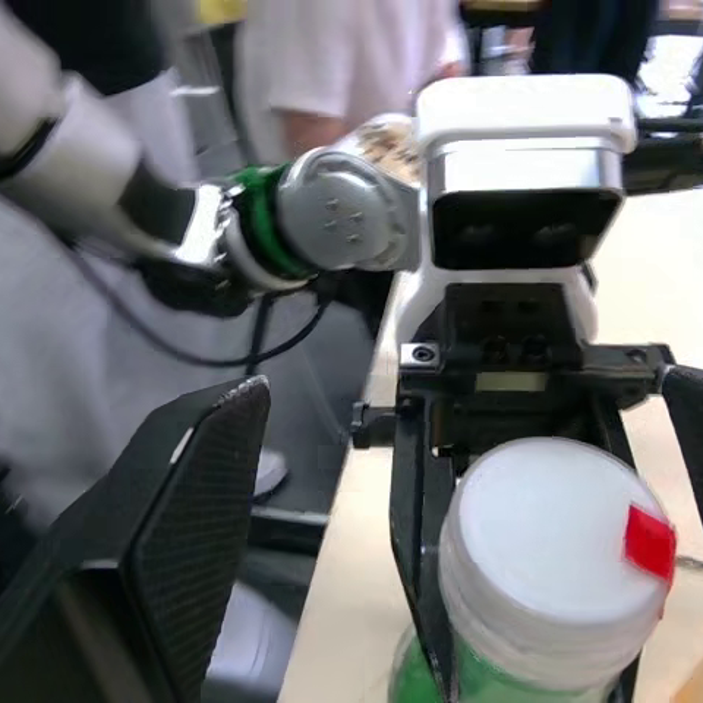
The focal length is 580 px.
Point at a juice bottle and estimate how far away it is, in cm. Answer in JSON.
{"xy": [538, 579], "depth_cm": 8.4}
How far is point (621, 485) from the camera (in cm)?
9.7
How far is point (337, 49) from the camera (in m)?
0.831
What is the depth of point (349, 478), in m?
0.327
